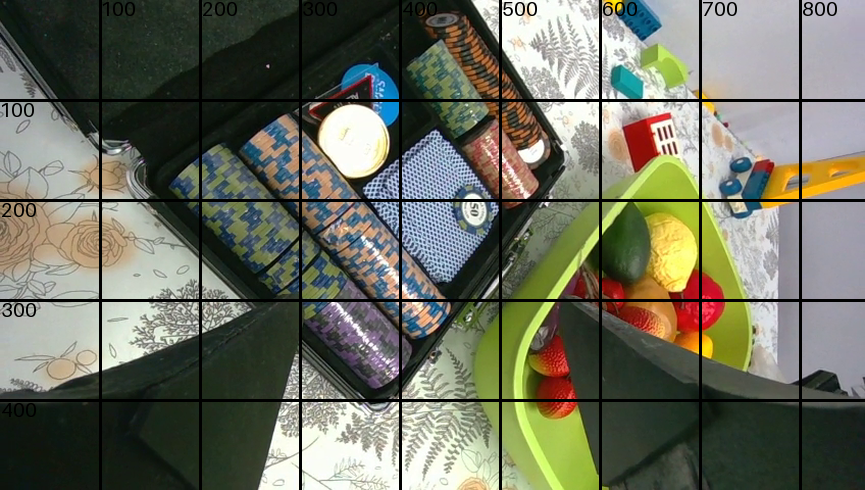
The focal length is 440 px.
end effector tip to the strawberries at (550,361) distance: 26.9 cm
